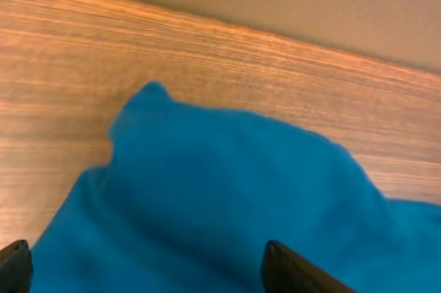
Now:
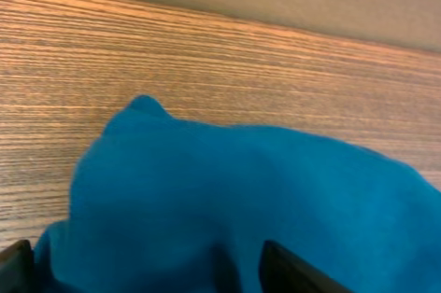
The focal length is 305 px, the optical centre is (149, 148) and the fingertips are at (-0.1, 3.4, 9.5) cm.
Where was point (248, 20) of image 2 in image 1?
[239, 26]
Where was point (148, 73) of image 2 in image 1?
[157, 64]
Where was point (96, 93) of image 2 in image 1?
[118, 78]
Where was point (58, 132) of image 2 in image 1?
[89, 105]
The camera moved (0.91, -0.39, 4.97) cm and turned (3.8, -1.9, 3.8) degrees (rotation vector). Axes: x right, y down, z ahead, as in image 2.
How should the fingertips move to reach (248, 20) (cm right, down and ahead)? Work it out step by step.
Same point in image 1: (239, 26)
Lens distortion: small
Without the rotation = (239, 26) rotated by (-3.8, 1.9, -3.8) degrees = (240, 42)
Disparity in y = 42 − 20 = 22 px
Pixels from centre = 42 − 148 = -106 px
Depth = (focal length × move down − pixels from centre × move ahead) ÷ disparity = (305 × (-0.39) − (-106) × 4.97) ÷ 22 = (-118.95 − (-526.82)) ÷ 22 = 407.87 ÷ 22 = 18.5 cm
Right of the camera = (x − centre x) × depth ÷ focal length = (248 − 149) × 18.5 ÷ 305 = 6.0 cm
Down from the camera = (y − centre y) × depth ÷ focal length = (20 − 148) × 18.5 ÷ 305 = -7.8 cm
Offset = (right, down, depth) − fingertips = (6.0, -7.8, 18.5) − (-0.1, 3.4, 9.5) = (6.1, -11.2, 9.0) cm
Between the fingers? no
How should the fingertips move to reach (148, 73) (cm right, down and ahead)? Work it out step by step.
Same point in image 1: (157, 64)
Lens distortion: small
Without the rotation = (157, 64) rotated by (-3.8, 1.9, -3.8) degrees = (162, 85)
Disparity in x = 162 − 148 = 14 px
Pixels from centre = 162 − 149 = 13 px
Depth = (focal length × move right − pixels from centre × move ahead) ÷ disparity = (305 × 0.91 − 13 × 4.97) ÷ 14 = (277.55 − 64.61) ÷ 14 = 212.94 ÷ 14 = 15.2 cm
Right of the camera = (x − centre x) × depth ÷ focal length = (148 − 149) × 15.2 ÷ 305 = 0.0 cm
Down from the camera = (y − centre y) × depth ÷ focal length = (73 − 148) × 15.2 ÷ 305 = -3.7 cm
Offset = (right, down, depth) − fingertips = (0.0, -3.7, 15.2) − (-0.1, 3.4, 9.5) = (0.1, -7.1, 5.7) cm
Between the fingers? no
